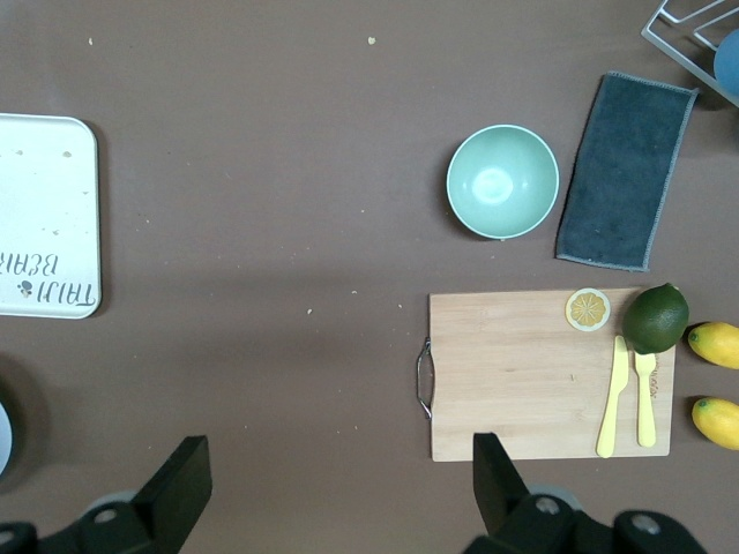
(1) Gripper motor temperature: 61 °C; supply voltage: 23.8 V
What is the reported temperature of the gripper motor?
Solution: 61 °C
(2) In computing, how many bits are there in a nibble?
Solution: Four bits
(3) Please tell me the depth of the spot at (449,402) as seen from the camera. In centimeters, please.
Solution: 60.4
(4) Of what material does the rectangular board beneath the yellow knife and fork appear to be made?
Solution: Light-coloured wood
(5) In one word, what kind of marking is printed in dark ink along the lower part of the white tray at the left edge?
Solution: Lettering
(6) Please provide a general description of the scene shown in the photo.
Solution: The photo shows a brownish tabletop viewed from above, with a board holding a citrus slice, a green fruit and yellow cutlery, and two yellow fruits beside it. A light green bowl, a dark folded cloth, a rack and a white tray are also on the table. Parts of a black gripper are visible along the bottom edge.
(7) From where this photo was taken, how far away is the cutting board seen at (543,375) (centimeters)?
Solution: 59.6
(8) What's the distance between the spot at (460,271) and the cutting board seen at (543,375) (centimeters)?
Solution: 17.9
